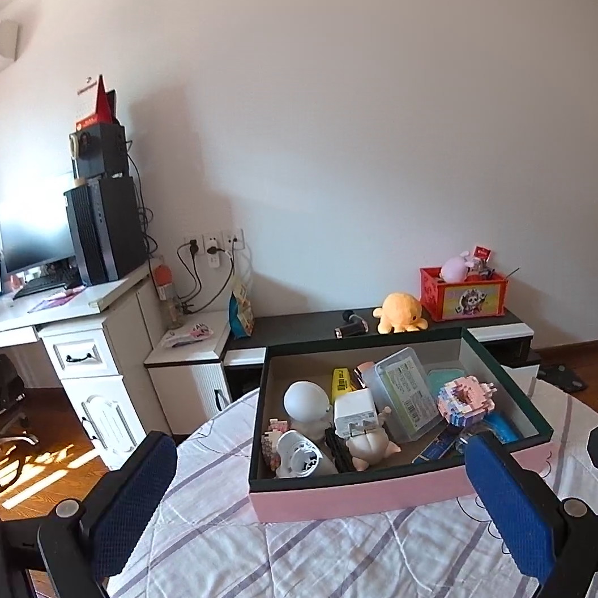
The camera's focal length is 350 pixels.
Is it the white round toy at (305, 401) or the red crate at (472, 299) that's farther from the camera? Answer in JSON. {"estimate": "red crate"}
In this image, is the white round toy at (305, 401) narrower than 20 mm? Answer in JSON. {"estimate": false}
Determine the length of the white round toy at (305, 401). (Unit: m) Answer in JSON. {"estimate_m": 0.066}
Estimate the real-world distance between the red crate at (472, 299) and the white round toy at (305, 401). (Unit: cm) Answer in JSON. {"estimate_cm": 115.9}
